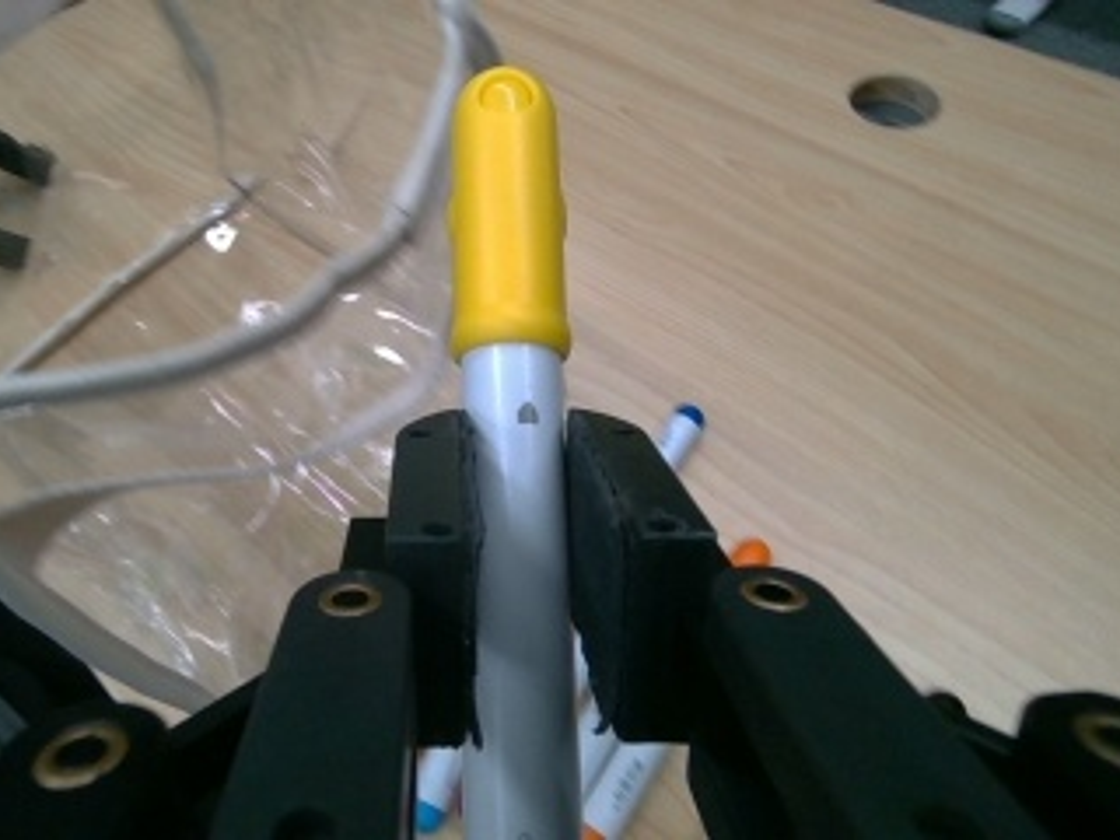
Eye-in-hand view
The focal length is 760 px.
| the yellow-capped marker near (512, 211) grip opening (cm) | 1.9 |
